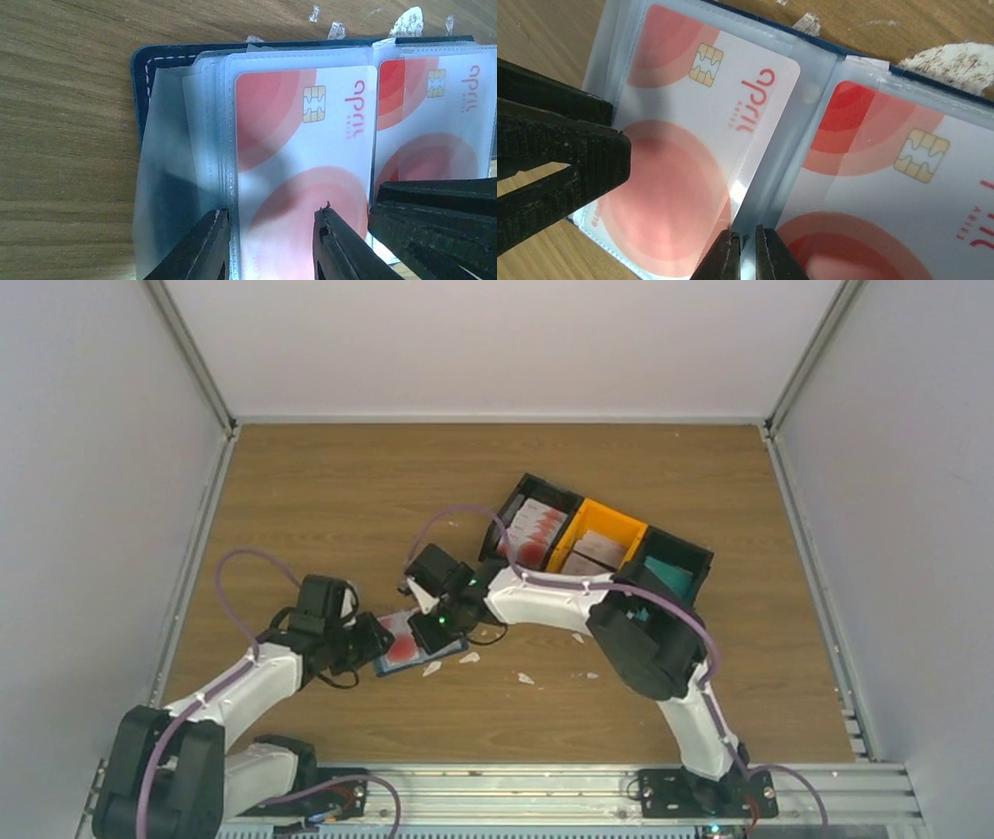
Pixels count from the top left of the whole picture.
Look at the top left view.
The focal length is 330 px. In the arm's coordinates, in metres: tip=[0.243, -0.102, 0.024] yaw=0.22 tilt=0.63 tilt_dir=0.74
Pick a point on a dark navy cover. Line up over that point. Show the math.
Dark navy cover: pixel (168, 57)
Spot straight below the gripper: (266, 227)
Gap right in the picture ≈ -0.023 m
Gap up in the picture ≈ 0.049 m
Picture right, in the arm's axes = (cos(yaw), sin(yaw)) = (cos(0.22), sin(0.22)) = (0.976, 0.218)
Picture up, in the arm's axes = (-sin(yaw), cos(yaw)) = (-0.218, 0.976)
Move = gap right × picture right + gap up × picture up = -0.023 × (0.976, 0.218) + 0.049 × (-0.218, 0.976) = (-0.033, 0.043) m
Goal = tip + move = (0.243, -0.102) + (-0.033, 0.043) = (0.210, -0.059) m
Length of the move = √((-0.033)² + 0.043²) = 0.054 m
Lined up before moving (within 0.02 m)? 0.054 ≥ 0.02, so no
